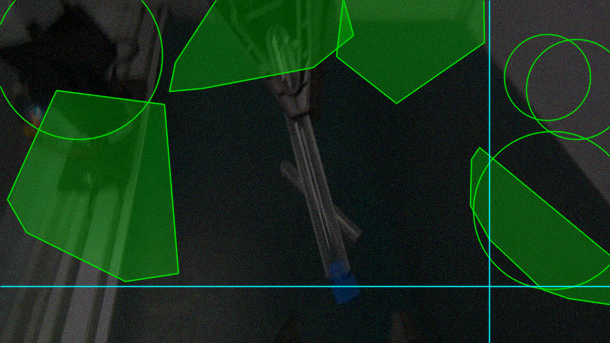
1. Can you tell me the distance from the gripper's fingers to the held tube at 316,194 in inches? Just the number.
2.9
